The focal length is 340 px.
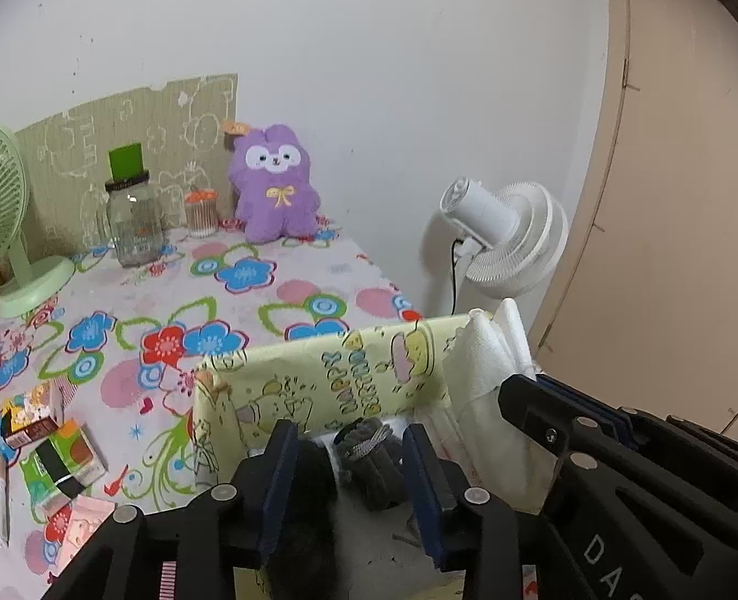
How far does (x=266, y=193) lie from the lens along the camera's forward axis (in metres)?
0.488

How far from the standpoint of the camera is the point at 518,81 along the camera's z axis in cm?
68.3

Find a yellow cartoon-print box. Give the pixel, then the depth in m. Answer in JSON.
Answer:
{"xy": [333, 369], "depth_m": 0.194}

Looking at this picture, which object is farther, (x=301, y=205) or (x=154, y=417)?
(x=301, y=205)

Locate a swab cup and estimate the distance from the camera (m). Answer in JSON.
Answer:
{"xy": [199, 211], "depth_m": 0.498}

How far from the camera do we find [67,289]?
1.219 ft

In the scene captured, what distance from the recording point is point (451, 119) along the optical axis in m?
0.689

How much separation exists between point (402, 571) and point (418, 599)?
7.4 cm

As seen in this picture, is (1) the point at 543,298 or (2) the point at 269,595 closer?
(2) the point at 269,595

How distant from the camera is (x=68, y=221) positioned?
0.435 metres

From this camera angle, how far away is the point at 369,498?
18.5 centimetres

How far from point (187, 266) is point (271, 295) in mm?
158

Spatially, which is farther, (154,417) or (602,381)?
(602,381)

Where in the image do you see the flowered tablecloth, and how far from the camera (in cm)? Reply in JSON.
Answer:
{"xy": [243, 299], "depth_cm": 38.1}

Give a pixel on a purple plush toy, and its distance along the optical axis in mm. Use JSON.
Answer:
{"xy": [272, 185], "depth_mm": 492}

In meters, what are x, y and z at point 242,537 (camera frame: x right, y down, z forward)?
(-0.026, 0.049, 0.054)

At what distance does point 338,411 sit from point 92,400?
0.241 m

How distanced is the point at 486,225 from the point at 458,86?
0.337 meters

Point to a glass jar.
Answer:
(132, 221)

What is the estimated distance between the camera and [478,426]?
142 millimetres

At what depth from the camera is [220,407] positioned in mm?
161

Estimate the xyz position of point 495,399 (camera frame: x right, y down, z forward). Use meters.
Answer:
(0.056, 0.042, 0.137)
